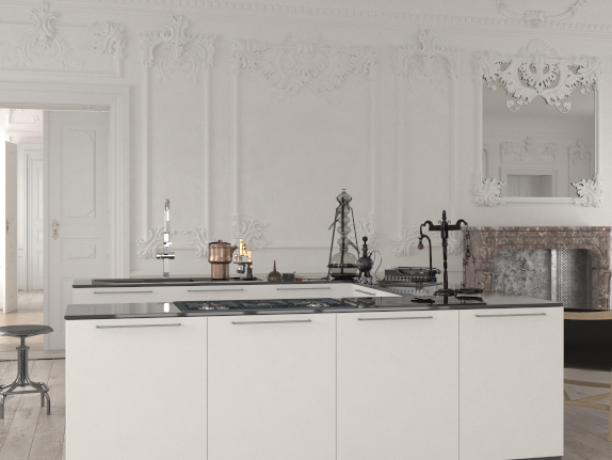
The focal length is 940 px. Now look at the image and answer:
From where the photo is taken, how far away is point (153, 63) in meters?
9.20

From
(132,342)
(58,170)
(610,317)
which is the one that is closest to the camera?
(132,342)

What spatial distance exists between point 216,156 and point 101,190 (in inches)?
50.3

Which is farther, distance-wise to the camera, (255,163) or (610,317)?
(255,163)

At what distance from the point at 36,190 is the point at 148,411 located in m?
14.2

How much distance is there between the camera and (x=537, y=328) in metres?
4.77

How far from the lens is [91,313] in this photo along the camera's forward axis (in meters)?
4.36

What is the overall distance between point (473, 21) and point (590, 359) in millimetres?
5149

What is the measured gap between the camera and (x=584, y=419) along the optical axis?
6.12 metres

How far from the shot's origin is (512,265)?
10216mm

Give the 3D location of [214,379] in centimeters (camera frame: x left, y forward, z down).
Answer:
(42, 440, 69)

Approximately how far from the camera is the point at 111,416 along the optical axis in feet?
14.1

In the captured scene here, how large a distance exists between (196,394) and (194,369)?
0.37 ft

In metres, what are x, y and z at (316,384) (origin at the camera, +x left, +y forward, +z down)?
(-0.05, 4.51, 0.74)

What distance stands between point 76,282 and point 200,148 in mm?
3105

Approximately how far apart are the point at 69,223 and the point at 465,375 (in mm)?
5934

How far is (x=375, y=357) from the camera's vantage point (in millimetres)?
4575

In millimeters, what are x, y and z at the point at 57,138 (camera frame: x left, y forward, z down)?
(2500, 9589, -924)

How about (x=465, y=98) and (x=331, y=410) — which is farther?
(x=465, y=98)

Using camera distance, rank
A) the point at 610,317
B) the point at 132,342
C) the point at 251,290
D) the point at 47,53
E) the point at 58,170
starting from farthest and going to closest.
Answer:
the point at 58,170 → the point at 47,53 → the point at 251,290 → the point at 610,317 → the point at 132,342

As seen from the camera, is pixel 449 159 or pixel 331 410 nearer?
pixel 331 410

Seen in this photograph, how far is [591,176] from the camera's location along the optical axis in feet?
33.8

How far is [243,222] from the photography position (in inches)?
371
